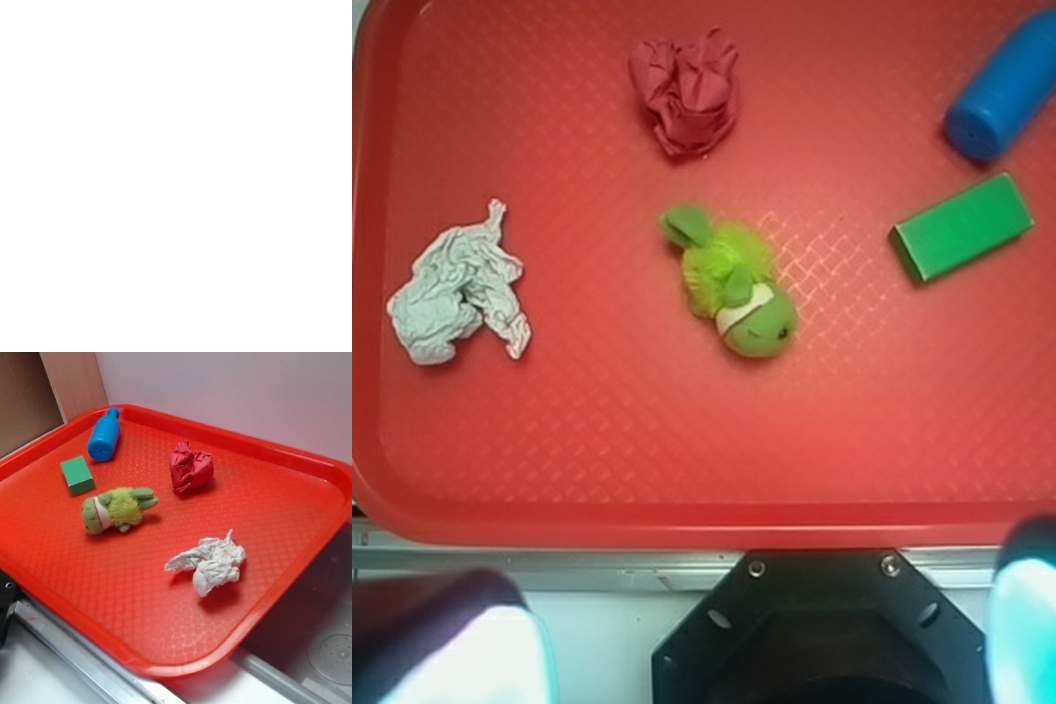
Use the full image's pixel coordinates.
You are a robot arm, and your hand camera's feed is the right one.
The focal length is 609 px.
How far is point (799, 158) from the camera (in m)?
0.30
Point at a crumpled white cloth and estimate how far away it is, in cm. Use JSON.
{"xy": [456, 289], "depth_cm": 27.9}
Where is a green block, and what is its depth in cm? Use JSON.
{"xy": [961, 227], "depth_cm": 28.5}
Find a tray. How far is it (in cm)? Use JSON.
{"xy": [770, 517], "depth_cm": 27.8}
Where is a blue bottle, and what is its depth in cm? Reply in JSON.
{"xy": [1021, 74], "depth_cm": 27.4}
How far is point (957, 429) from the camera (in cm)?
29.0
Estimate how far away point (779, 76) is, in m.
0.30
